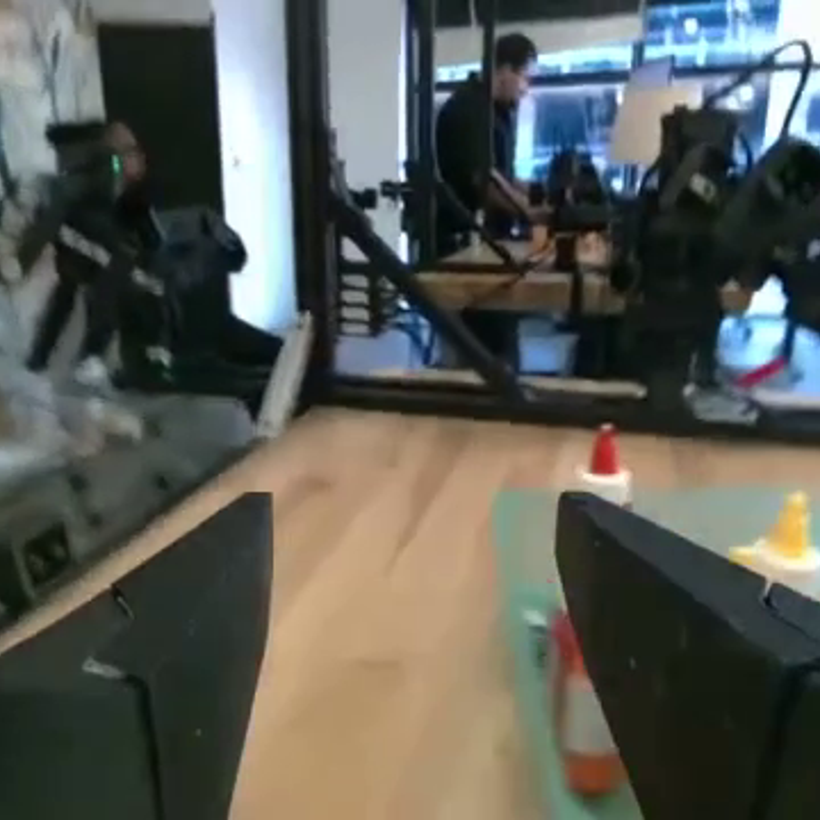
The end effector points straight at the orange bottle at <595, 771> after shifting 0.085m to the right and 0.190m down.
The approach depth from the fingertips to the orange bottle at <595, 771> is about 0.135m.
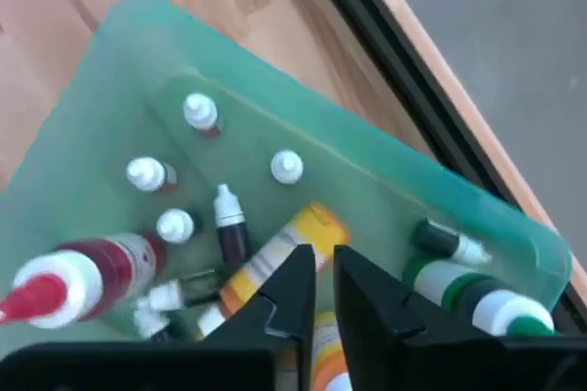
The end effector points straight at the yellow-orange bottle at <334, 367> after shifting 0.007m to the right and 0.074m down.
The approach depth from the fingertips to the yellow-orange bottle at <334, 367> is about 0.035m.
